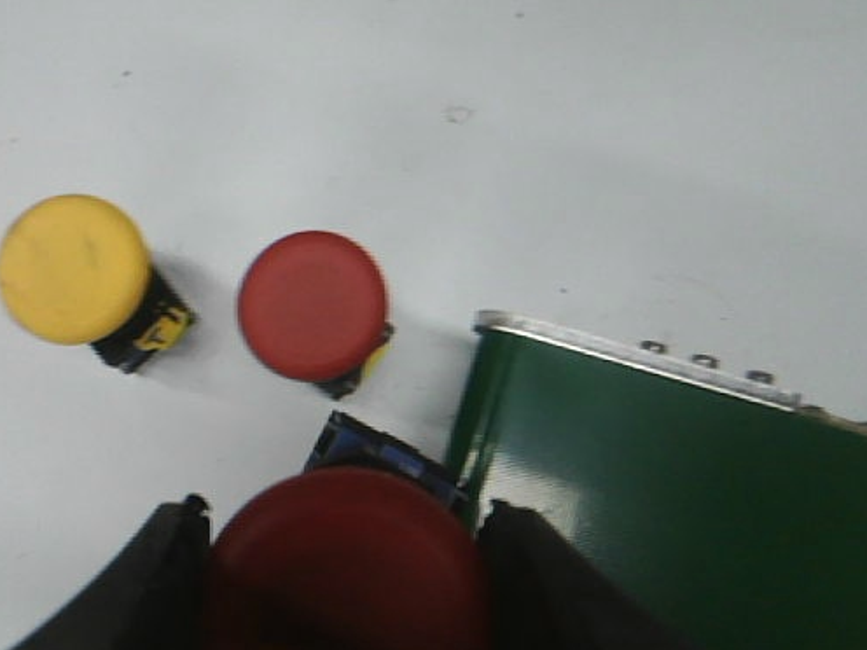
Input: The arm must reach the red button at (313, 304), starting from the yellow button at (72, 261); which direction across the image is that, right or left?
Output: right
Input: On the horizontal interval spanning the centers of the red button at (313, 304) and the yellow button at (72, 261), which end, right or left, is the red button at (313, 304) at?
Output: right
